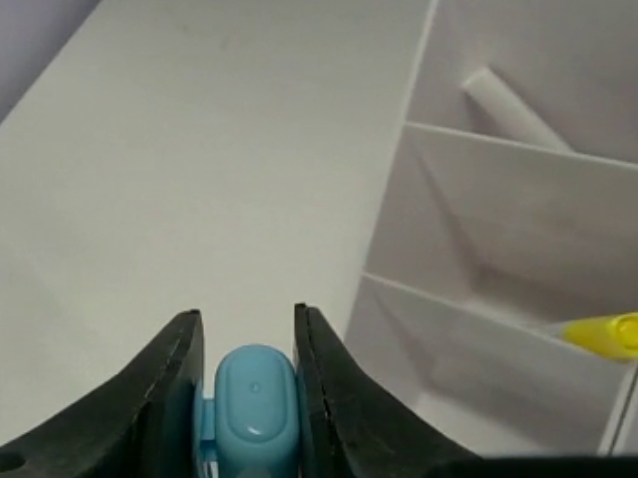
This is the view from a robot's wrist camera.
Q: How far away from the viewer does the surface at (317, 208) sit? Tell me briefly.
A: 40.1 cm from the camera.
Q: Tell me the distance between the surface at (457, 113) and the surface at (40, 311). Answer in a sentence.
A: That's roughly 30.7 cm.
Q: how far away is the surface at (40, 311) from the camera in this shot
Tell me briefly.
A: Maybe 45.5 cm.
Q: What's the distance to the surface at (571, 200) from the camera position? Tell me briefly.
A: 24.1 cm, roughly.
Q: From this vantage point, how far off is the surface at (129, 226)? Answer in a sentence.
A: The surface at (129, 226) sits about 45.9 cm away.
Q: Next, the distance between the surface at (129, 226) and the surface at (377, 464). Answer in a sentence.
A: I'd say 40.8 cm.
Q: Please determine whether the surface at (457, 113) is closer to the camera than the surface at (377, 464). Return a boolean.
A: false
